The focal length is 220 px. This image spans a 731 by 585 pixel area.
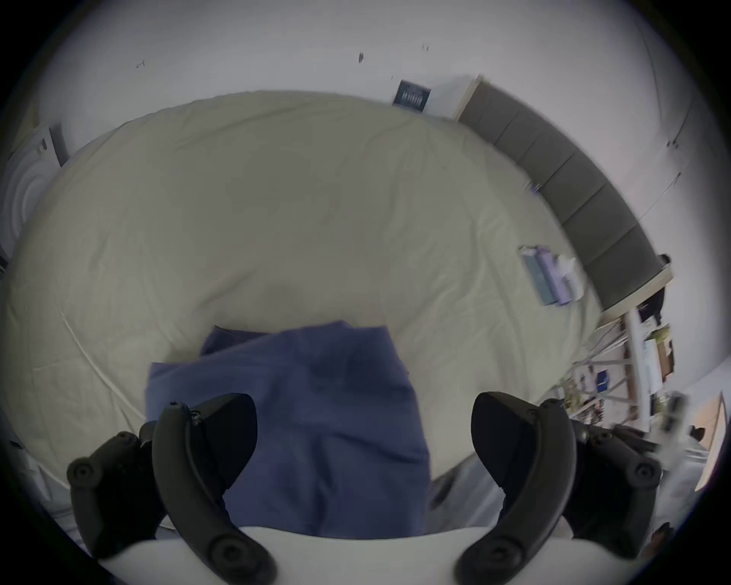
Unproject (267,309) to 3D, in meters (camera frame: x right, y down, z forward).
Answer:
(-0.100, 0.016, 0.204)

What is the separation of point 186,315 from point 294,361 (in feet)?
0.40

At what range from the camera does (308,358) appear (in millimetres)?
192

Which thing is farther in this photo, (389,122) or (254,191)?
(389,122)

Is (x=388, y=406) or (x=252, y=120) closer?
(x=388, y=406)

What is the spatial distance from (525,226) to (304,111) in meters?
0.77

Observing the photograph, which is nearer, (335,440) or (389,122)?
(335,440)

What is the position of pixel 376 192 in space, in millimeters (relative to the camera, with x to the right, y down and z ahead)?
(19, -176, 352)

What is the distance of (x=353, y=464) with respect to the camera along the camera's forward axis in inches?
6.35

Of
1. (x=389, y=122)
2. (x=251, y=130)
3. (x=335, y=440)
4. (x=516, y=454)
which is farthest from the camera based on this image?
(x=389, y=122)

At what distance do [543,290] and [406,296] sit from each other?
42.7 cm

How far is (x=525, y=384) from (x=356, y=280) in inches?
13.08

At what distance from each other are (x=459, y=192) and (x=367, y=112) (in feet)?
1.62

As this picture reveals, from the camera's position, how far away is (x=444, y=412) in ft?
0.71

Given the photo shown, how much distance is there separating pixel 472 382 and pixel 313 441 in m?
0.21

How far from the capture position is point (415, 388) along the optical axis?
8.67 inches

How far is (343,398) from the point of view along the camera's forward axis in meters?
0.19

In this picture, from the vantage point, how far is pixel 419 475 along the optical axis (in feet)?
0.55

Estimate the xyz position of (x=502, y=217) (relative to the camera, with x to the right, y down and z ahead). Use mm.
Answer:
(391, -217, 513)

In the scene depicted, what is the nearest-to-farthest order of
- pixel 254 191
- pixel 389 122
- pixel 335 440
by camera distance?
1. pixel 335 440
2. pixel 254 191
3. pixel 389 122

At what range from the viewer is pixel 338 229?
0.927ft

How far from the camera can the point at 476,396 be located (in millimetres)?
240

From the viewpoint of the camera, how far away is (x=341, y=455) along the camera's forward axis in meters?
0.16
